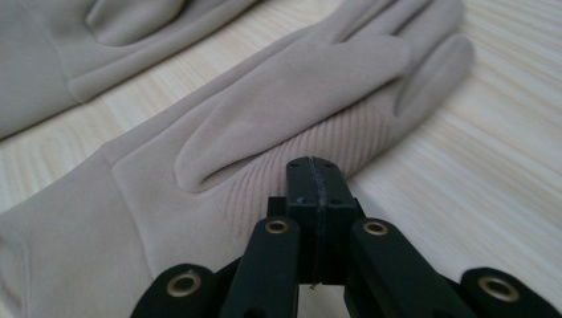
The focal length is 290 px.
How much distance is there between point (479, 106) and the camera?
12.8cm

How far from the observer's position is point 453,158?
0.392 feet

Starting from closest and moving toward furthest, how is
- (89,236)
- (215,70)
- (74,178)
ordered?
(89,236), (74,178), (215,70)

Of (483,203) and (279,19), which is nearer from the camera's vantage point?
(483,203)

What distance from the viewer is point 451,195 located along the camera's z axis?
11.3 centimetres

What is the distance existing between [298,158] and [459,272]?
0.069 m

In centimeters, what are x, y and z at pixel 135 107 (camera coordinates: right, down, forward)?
(-7.7, -2.7, 15.3)

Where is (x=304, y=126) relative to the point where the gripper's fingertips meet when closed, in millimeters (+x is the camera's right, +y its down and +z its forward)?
(0, -19, 1)

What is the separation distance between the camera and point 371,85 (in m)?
0.110

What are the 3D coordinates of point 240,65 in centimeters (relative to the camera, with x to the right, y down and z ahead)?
(-2.2, -5.0, 15.5)

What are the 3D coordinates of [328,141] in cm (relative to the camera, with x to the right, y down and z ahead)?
(1.8, -0.7, 10.9)

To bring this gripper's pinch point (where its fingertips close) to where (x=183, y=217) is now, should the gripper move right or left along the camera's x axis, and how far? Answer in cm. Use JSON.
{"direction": "left", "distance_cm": 4.4}

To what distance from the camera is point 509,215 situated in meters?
0.107

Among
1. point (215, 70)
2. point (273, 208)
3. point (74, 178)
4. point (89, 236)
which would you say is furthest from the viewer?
point (215, 70)

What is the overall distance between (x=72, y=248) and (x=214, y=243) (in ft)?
0.177

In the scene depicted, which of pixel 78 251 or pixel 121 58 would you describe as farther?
pixel 121 58

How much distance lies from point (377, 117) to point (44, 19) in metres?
0.211

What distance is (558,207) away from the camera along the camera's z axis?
106 millimetres

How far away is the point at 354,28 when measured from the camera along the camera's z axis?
5.43 inches

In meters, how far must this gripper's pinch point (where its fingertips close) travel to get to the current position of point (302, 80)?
0.040

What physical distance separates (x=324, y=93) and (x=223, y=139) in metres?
0.044

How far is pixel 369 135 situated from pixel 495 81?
0.075 metres

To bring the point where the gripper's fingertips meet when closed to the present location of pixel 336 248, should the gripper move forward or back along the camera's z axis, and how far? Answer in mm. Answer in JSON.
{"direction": "back", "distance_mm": 40}

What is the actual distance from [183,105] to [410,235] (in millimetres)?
118

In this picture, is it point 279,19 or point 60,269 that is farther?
point 279,19

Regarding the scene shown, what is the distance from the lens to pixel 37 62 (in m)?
0.176

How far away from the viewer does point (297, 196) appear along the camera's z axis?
76 mm
